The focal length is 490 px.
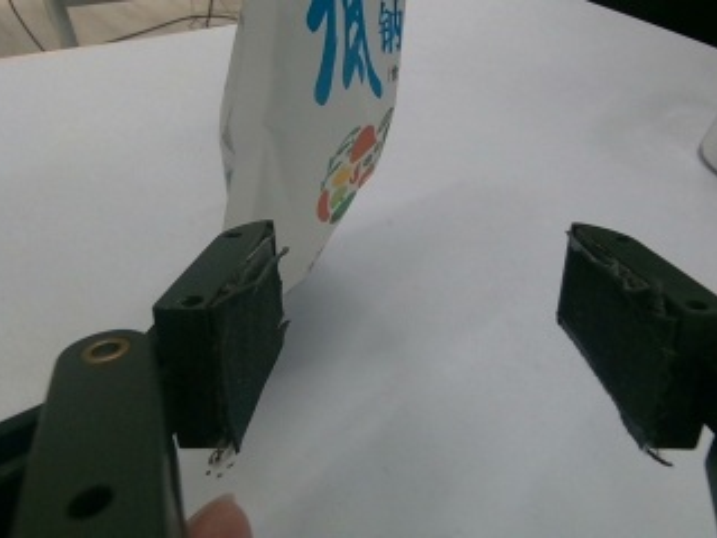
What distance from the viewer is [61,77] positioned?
0.311 meters

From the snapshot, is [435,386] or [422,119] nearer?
[435,386]

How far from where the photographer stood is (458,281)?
0.210 metres

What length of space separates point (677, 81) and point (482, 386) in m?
0.386

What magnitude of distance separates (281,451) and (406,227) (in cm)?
12.1

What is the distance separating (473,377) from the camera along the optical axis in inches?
6.89

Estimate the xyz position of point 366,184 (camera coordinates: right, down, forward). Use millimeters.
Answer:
(5, -44, 255)

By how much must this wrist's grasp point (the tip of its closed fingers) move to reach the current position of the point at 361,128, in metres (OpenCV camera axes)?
(-0.016, -0.043, 0.033)

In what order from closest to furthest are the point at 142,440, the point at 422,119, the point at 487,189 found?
the point at 142,440, the point at 487,189, the point at 422,119

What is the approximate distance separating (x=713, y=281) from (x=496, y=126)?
0.514ft

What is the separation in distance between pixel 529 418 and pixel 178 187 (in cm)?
18.9

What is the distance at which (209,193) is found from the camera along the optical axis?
0.788 feet

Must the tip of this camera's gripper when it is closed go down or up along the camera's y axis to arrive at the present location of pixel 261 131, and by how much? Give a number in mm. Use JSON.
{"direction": "up", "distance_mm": 33}

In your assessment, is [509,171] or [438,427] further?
[509,171]

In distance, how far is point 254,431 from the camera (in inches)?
6.13

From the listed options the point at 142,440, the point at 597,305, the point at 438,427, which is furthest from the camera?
the point at 438,427

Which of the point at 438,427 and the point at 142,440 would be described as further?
the point at 438,427

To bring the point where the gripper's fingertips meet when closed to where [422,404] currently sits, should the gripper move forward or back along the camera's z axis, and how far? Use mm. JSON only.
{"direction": "forward", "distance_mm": 55}

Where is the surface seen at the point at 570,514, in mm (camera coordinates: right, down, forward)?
(64, 74, 143)

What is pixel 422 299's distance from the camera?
7.90 inches

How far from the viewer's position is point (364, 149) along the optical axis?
0.152 meters

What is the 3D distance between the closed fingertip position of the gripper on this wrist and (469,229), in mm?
132

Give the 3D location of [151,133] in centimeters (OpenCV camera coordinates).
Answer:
(-11.4, -7.5, 27.5)

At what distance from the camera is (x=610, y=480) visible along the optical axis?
0.494 feet

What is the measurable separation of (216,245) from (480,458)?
0.109m

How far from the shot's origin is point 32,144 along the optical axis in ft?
0.843

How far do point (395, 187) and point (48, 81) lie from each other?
0.225 m
